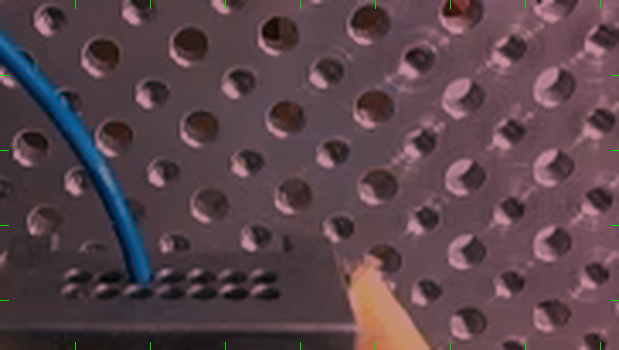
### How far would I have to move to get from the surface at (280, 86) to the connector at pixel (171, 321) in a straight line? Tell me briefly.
About 128 mm, straight-line.

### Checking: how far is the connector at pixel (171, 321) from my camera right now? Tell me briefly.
About 111 mm.

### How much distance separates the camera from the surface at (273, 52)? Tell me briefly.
Around 231 mm.

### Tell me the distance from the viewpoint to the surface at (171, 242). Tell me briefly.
Around 248 mm.

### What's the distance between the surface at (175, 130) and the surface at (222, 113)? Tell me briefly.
Straight line: 12 mm.

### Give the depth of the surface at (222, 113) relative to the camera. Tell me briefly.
It's 235 mm away.

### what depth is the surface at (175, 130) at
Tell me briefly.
235 mm or so.

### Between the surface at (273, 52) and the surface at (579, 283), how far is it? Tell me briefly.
97 mm

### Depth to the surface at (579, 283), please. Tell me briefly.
The camera is 264 mm from the surface at (579, 283).

